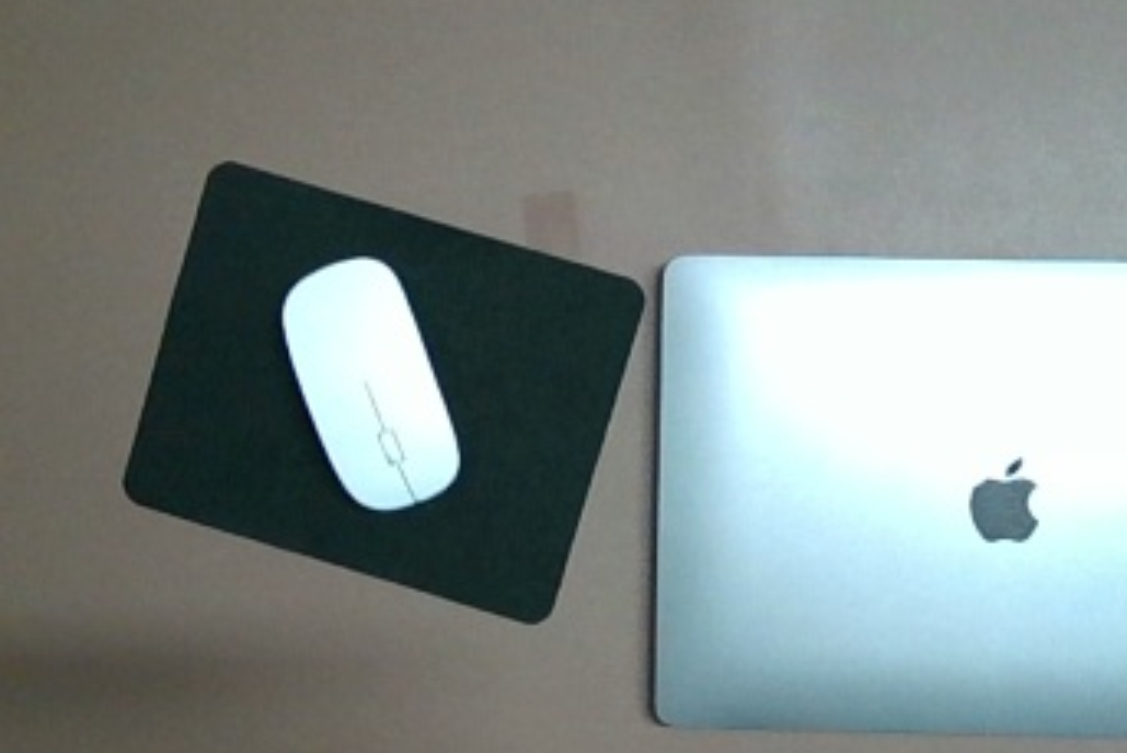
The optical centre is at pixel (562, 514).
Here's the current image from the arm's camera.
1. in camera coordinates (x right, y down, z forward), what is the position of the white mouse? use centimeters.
(-8.9, -7.0, 55.7)
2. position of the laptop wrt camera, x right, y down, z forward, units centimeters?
(18.6, -0.7, 56.6)
